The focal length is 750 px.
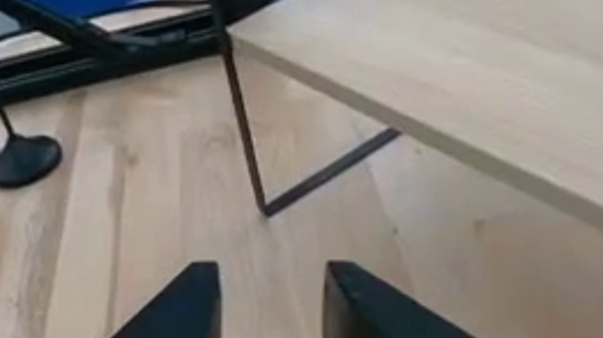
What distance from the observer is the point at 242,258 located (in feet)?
1.63

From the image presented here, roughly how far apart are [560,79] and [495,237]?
159 mm

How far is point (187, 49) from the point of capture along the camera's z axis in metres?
0.73

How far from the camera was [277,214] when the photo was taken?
529 millimetres

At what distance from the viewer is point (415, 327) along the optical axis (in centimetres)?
8.5

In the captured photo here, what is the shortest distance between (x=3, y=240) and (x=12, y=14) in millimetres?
241

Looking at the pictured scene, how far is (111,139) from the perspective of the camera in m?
0.65

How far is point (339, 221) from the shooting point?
51.2 cm

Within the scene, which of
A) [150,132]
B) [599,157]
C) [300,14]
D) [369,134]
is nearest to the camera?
[599,157]

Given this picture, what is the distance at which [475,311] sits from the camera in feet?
1.43

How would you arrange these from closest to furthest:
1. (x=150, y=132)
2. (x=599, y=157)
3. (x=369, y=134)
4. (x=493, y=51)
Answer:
(x=599, y=157) → (x=493, y=51) → (x=369, y=134) → (x=150, y=132)

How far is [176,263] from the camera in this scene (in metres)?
0.50

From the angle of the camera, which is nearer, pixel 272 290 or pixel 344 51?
pixel 344 51

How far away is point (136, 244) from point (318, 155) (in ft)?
0.51

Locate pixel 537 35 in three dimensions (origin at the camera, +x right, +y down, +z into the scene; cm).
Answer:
(11.0, -6.4, 37.3)

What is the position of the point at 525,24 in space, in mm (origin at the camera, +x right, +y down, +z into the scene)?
(108, -72, 385)

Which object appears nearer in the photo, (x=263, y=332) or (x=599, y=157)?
(x=599, y=157)

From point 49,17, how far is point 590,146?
54.0 cm

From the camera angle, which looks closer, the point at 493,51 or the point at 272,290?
the point at 493,51

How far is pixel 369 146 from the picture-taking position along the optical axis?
1.884ft

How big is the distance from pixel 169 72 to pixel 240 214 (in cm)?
24.6

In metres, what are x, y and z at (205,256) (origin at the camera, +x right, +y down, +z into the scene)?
(-0.066, 0.060, 0.505)

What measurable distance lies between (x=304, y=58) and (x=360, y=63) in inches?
1.20
